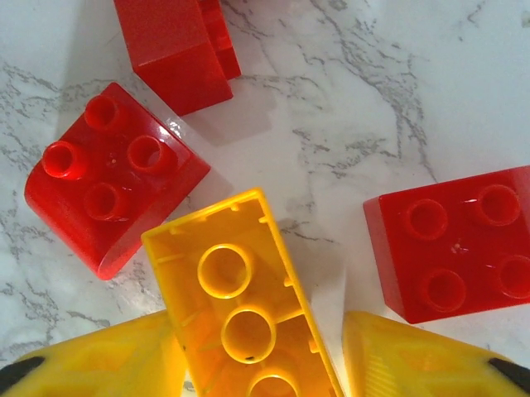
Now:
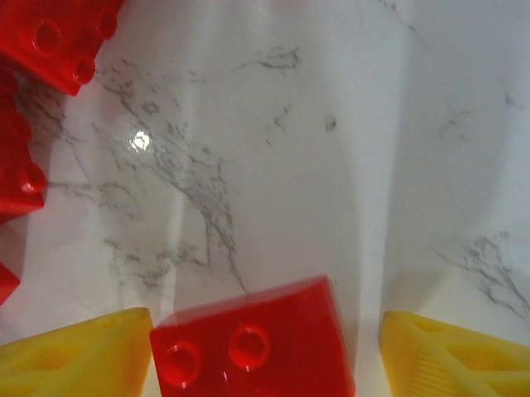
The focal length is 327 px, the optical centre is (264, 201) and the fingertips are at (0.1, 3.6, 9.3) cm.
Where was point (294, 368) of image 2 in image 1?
out of view
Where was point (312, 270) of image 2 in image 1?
[509, 162]
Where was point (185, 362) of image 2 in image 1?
[424, 221]
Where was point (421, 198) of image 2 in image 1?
out of view
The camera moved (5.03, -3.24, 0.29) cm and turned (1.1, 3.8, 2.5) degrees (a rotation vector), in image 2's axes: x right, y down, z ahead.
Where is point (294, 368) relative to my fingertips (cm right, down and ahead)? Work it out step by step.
In image 1: out of view, so can't triangulate
Depth by eye ≈ 7.5 cm
Right of the camera = (x - centre x) * depth / focal length = (294 - 264) * 7.5 / 327 = 0.7 cm
Down from the camera = (y - centre y) * depth / focal length = (368 - 201) * 7.5 / 327 = 3.8 cm
Offset = (right, down, depth) - fingertips = (0.7, 3.8, 7.5) - (0.1, 3.6, 9.3) = (0.6, 0.2, -1.8) cm
Between the fingers? yes
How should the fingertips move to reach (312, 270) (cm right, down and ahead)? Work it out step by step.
In image 1: (509, 162)
Lens distortion: small
Without the rotation = (509, 162) rotated by (-1.1, -3.8, -2.5) degrees = (475, 160)
Parallax in x = 475 - 312 = 163 px
Pixels from centre = 475 - 264 = 211 px
Depth = (focal length * move right - pixels from centre * move ahead) / parallax = (327 * 5.03 - 211 * 0.29) / 163 = (1644.81 - 61.19) / 163 = 1583.62 / 163 = 9.7 cm
Right of the camera = (x - centre x) * depth / focal length = (312 - 264) * 9.7 / 327 = 1.4 cm
Down from the camera = (y - centre y) * depth / focal length = (270 - 201) * 9.7 / 327 = 2.0 cm
Offset = (right, down, depth) - fingertips = (1.4, 2.0, 9.7) - (0.1, 3.6, 9.3) = (1.3, -1.6, 0.4) cm
Between the fingers? maybe
